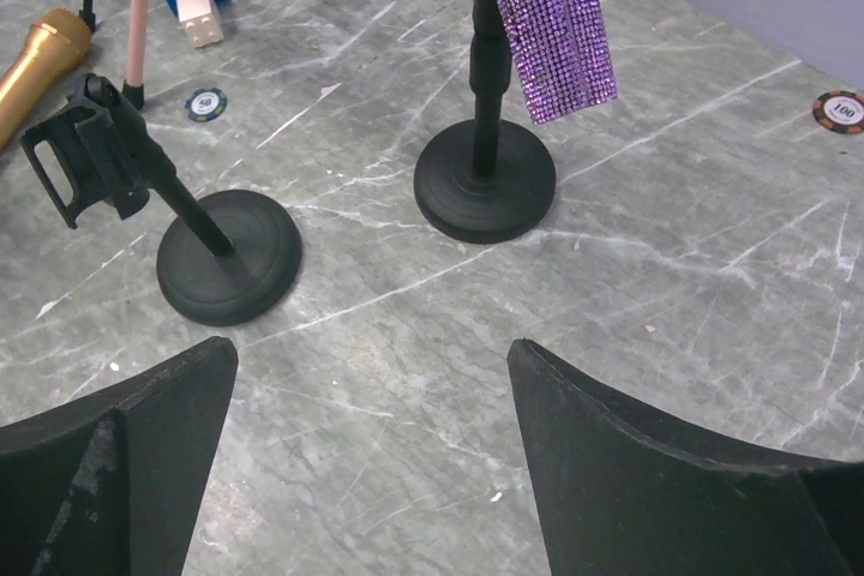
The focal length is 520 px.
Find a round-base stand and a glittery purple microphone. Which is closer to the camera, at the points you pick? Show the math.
Round-base stand: pixel (225, 288), depth ≈ 38.8 cm
Glittery purple microphone: pixel (553, 27), depth ≈ 20.3 cm
Compare the depths: 20.3 < 38.8
Answer: glittery purple microphone
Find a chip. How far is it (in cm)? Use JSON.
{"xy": [844, 111], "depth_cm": 39.7}
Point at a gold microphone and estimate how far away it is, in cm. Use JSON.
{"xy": [55, 47], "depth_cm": 50.0}
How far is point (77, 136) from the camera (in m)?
0.239
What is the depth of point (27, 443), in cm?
7.1
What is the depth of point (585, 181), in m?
0.403
